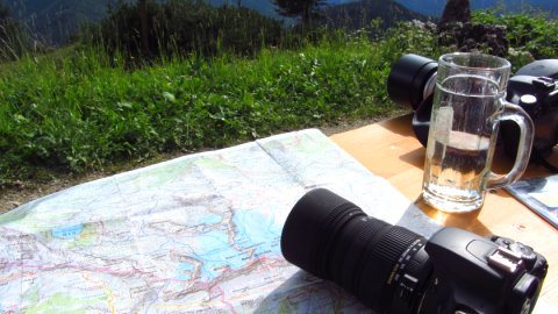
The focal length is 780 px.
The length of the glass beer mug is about 17.9 cm.
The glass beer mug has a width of 11.5 cm.
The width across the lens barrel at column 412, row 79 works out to 7.4 cm.
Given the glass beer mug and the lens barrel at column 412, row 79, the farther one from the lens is the lens barrel.
